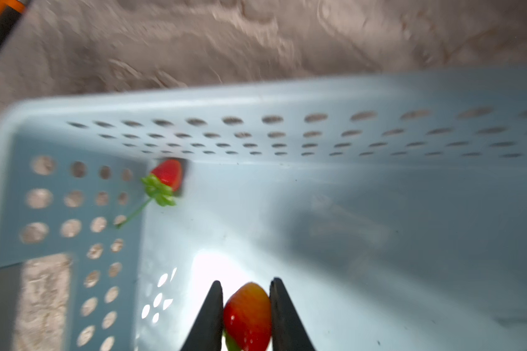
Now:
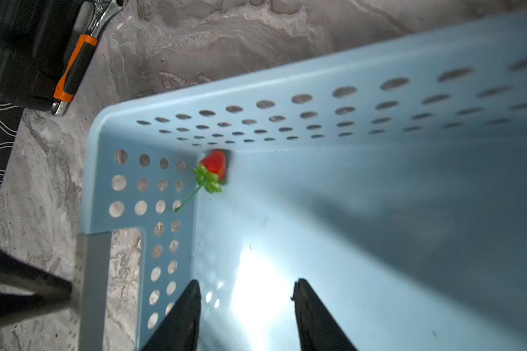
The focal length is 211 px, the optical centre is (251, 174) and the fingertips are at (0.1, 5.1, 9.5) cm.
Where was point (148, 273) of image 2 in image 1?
[78, 306]
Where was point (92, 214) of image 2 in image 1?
out of view
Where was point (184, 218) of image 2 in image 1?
[129, 235]
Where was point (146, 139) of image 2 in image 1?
[81, 144]
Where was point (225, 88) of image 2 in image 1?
[186, 99]
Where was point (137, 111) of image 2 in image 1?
[70, 113]
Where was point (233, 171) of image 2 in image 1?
[190, 182]
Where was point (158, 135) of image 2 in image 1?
[98, 139]
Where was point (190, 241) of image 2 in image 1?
[135, 262]
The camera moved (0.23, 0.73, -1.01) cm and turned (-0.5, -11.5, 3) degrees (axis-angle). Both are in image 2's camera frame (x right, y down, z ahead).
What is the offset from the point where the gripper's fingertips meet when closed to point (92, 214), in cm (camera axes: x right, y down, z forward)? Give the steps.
Same point in image 1: out of view, so can't triangulate
Estimated depth ≈ 11.7 cm
Right of the camera = (x - centre x) × depth / focal length = (92 - 251) × 11.7 / 211 = -8.8 cm
Down from the camera = (y - centre y) × depth / focal length = (214 - 174) × 11.7 / 211 = 2.2 cm
From the fingertips = (right, down, depth) - fingertips = (-8.8, 2.2, 11.7) - (0.1, 5.1, 9.5) = (-8.9, -2.9, 2.2) cm
Between the fingers? no
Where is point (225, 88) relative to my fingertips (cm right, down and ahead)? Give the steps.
Same point in image 1: (186, 99)
Lens distortion: small, but non-square pixels can throw off triangulation
Estimated depth ≈ 8.2 cm
Right of the camera ≈ -1.0 cm
Down from the camera ≈ -3.1 cm
From the fingertips = (right, down, depth) - fingertips = (-1.0, -3.1, 8.2) - (0.1, 5.1, 9.5) = (-1.1, -8.2, -1.3) cm
Between the fingers? no
